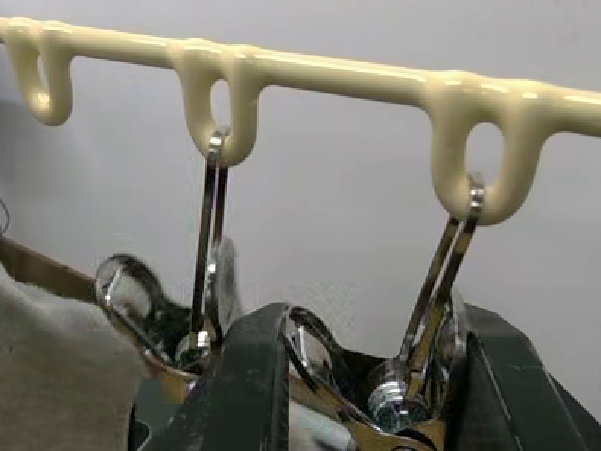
Input: Checking: how far is the spot at pixel (23, 296) from my camera right now? Reply in plain English.
Output: 172 millimetres or so.
Input: How far off is the spot at pixel (429, 361) from whoever took this picture? Reply in plain English.
Output: 88 millimetres.
Input: Which one is less deep in the scene, the spot at pixel (539, 450) or the spot at pixel (64, 348)? Reply in plain English.
Output: The nearer one is the spot at pixel (539, 450).
Input: The spot at pixel (417, 79) — depth? Reply in plain English.
Output: 89 millimetres.
